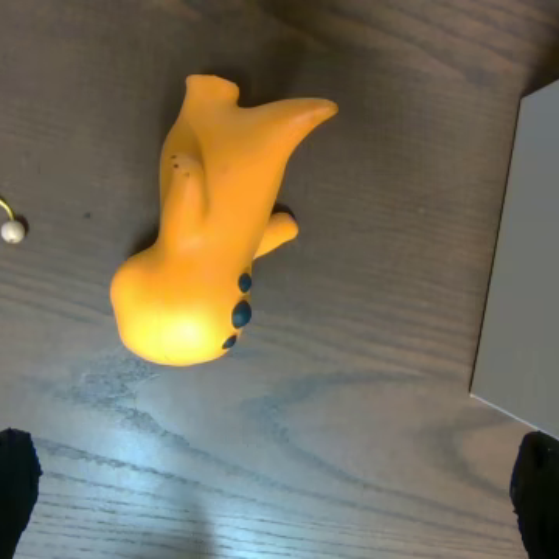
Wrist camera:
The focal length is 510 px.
### In a straight line, how far is the eye seen at (x=241, y=311) from the fingertips?
A. 14cm
B. 21cm
A. 14cm

### Would you say the orange animal toy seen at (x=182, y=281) is less than 7cm from the gripper's fingertips?
A. No
B. Yes
A. No

